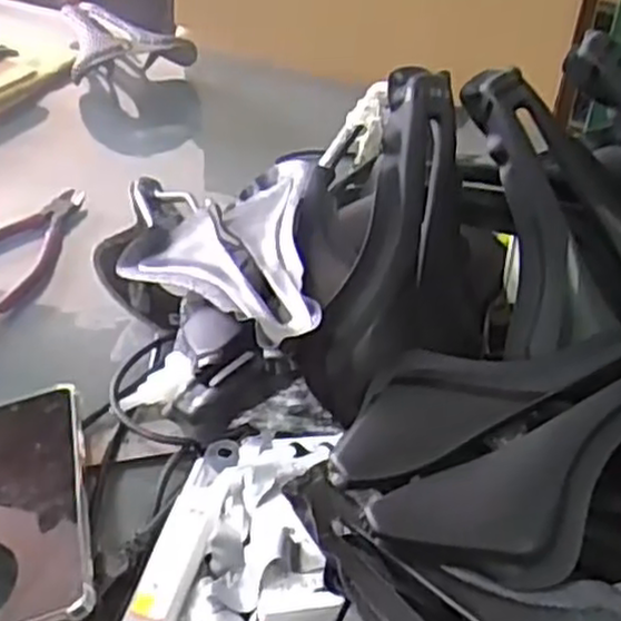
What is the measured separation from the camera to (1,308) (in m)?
0.65

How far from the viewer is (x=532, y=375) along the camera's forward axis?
47.4cm

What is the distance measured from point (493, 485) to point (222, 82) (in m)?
0.70

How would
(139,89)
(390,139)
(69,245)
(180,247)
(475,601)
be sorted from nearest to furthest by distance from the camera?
1. (475,601)
2. (390,139)
3. (180,247)
4. (69,245)
5. (139,89)

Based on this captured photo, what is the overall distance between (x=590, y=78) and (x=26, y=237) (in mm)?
480

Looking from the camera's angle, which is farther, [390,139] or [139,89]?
[139,89]

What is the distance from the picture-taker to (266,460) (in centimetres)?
47.6

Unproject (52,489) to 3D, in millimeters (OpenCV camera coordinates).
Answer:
(-147, 103, 474)

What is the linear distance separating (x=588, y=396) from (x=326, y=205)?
26.2 centimetres

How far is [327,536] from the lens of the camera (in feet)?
1.32

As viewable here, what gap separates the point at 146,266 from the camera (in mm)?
601

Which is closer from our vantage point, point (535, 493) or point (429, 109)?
point (535, 493)

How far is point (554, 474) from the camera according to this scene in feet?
1.38

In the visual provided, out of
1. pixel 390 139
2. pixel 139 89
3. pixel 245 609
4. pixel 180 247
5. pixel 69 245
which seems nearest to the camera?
pixel 245 609

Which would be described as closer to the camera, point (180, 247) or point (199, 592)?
point (199, 592)

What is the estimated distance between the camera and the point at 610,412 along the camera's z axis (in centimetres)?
44.3

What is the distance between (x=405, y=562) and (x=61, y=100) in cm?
74.4

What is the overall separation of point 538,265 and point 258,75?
0.56 m

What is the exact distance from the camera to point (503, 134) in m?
0.50

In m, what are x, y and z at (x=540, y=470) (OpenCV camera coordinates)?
(0.124, 0.086, 0.423)

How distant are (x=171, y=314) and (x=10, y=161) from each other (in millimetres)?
382

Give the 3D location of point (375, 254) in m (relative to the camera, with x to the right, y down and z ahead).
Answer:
(0.040, -0.034, 0.490)

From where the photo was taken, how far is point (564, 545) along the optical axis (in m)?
0.40
